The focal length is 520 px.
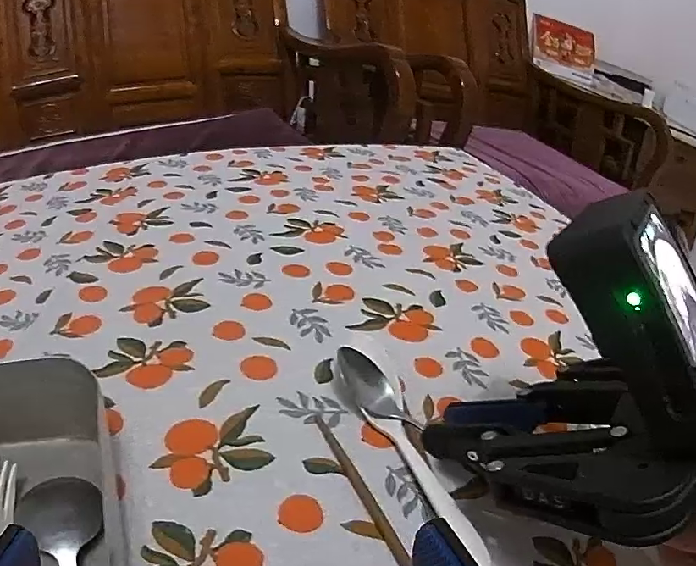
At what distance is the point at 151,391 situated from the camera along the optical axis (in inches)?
10.60

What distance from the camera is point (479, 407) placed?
0.262 m

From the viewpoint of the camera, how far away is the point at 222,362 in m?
0.298

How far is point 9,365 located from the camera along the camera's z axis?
197 mm

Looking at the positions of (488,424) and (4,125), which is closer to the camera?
(488,424)

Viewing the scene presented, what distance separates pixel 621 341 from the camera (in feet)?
0.495

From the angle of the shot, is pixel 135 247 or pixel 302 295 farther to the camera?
pixel 135 247

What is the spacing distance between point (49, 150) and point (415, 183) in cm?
78.9

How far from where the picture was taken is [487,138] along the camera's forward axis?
1.306 meters

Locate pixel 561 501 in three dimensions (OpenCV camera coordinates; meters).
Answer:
(0.083, 0.074, 0.170)

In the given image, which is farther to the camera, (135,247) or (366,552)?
(135,247)

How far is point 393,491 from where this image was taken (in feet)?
0.781

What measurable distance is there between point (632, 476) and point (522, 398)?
0.339 ft

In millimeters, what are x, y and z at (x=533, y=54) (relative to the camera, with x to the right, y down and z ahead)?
(645, -770, 1546)

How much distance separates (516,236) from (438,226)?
89mm

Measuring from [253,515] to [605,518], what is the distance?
15.1 centimetres

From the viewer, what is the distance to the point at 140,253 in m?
0.398
